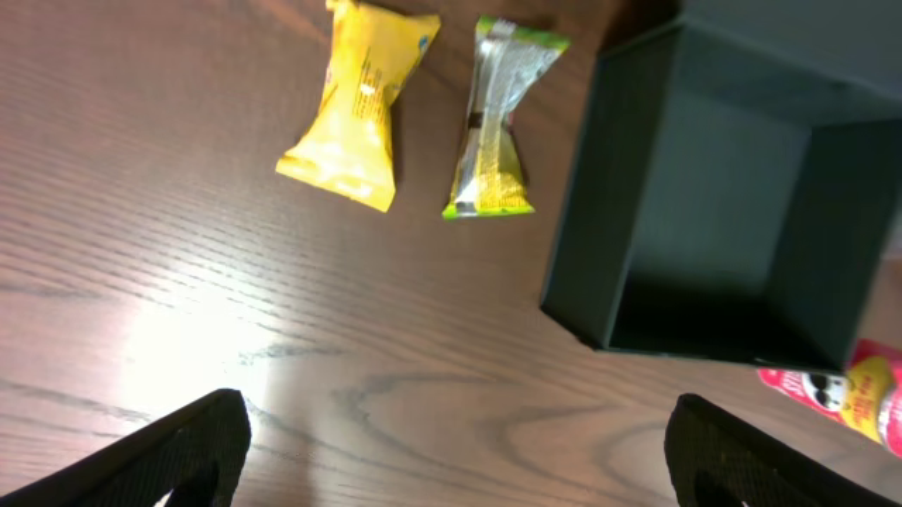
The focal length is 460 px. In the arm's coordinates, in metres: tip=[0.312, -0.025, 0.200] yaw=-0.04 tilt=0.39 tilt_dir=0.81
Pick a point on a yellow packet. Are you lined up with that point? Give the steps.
Yellow packet: at (340, 159)
Spot straight below the gripper: (367, 252)
Error right in the picture ≈ -0.016 m
Error up in the picture ≈ 0.057 m
Picture right, in the arm's axes = (cos(yaw), sin(yaw)) = (cos(-0.04), sin(-0.04)) = (0.999, -0.040)
Picture up, in the arm's axes = (-sin(yaw), cos(yaw)) = (0.040, 0.999)
Move = error right * picture right + error up * picture up = -0.016 * (0.999, -0.040) + 0.057 * (0.040, 0.999) = (-0.014, 0.058) m
Target = tip + move = (0.312, -0.025) + (-0.014, 0.058) = (0.298, 0.033) m
Distance to move = sqrt((-0.014)^2 + 0.058^2) = 0.060 m
Lined up (within 0.02 m)? 0.060 >= 0.02, so no
